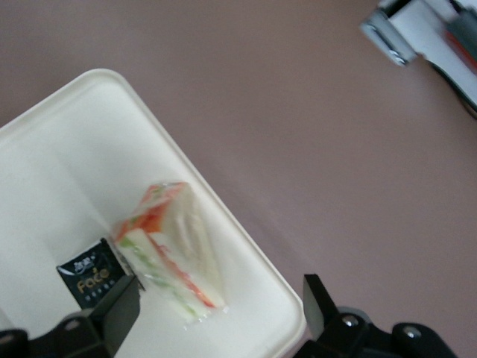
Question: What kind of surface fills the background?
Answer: A plain, brownish-mauve flat surface

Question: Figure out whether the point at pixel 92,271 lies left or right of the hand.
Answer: left

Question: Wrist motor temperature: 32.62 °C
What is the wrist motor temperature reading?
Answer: The wrist motor temperature reads 32.62 °C.

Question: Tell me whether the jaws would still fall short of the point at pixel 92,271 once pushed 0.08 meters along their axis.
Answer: yes

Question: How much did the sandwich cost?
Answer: I can't tell the sandwich's price from this photo.

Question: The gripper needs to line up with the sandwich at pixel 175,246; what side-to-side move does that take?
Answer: left by 0.049 meters

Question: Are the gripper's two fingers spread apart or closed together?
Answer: The gripper's fingers are spread apart.

